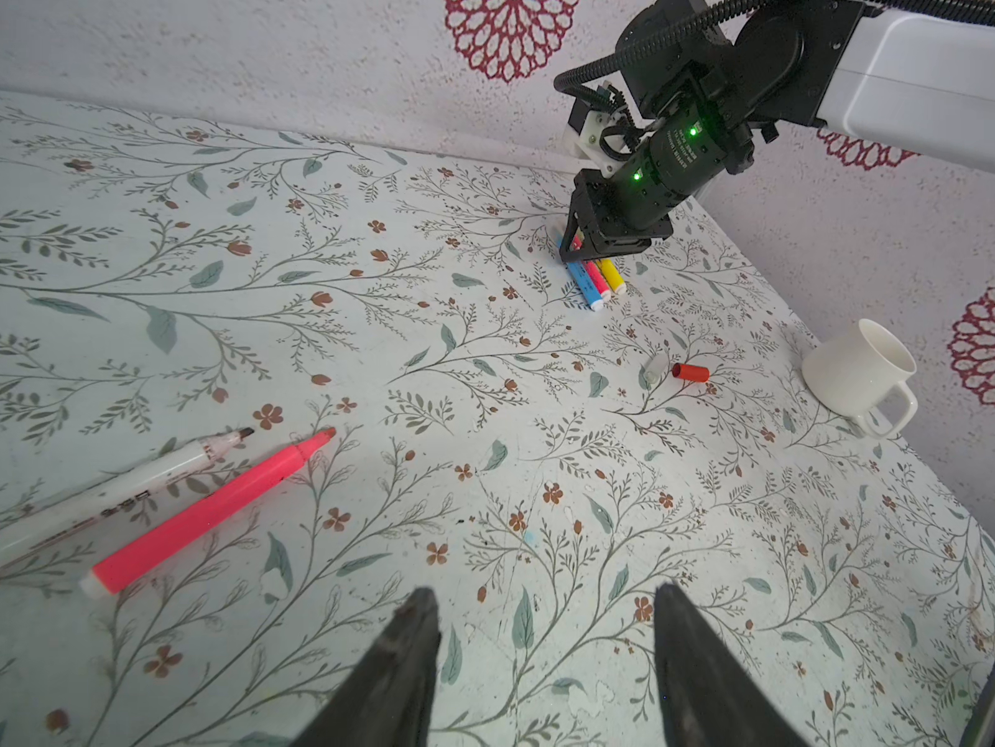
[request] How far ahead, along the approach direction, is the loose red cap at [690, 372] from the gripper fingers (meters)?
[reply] That'd be 0.339 m.
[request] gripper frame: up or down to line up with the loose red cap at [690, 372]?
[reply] In the gripper's own frame, the vertical direction toward the loose red cap at [690, 372] is down.
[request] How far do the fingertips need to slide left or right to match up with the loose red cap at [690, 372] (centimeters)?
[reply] Maybe 15.5 cm right.
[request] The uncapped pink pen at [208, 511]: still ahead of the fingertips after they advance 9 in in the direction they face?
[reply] No
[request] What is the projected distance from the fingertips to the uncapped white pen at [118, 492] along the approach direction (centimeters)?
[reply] Roughly 10.2 cm.
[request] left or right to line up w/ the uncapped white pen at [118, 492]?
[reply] The answer is left.
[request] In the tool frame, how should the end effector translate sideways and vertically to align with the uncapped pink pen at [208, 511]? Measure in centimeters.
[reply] To line the gripper up with the uncapped pink pen at [208, 511] in its own frame, it should move 17.8 cm left and 7.4 cm down.
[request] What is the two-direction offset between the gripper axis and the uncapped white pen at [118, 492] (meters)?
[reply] Move the gripper 0.213 m left and 0.057 m down.
